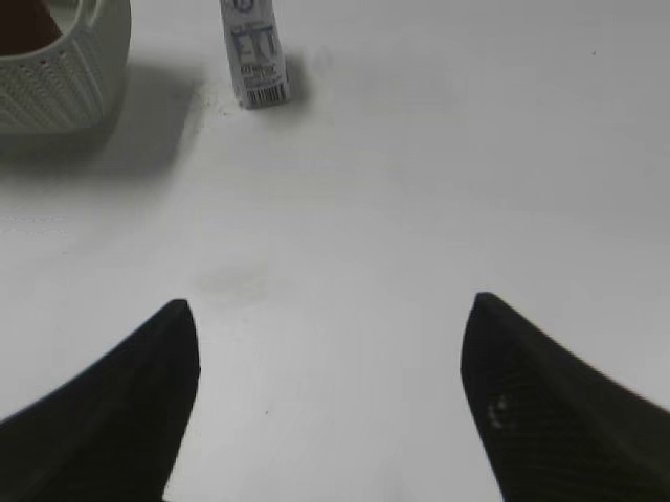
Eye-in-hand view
If we only count the gripper's forward direction, how far is the basket at column 61, row 88 from the fingertips? Round it. Write numbers in words.
Answer:
Twenty-six centimetres.
From the jaws, how far left or right is the basket at column 61, row 88? Round it. Write numbers in words.
Answer:
Seventeen centimetres to the left.
Based on the wrist camera, what up or down move of the end effector aligns it with the basket at column 61, row 88? Round it. Write numbers in words.
Answer:
Two centimetres up.
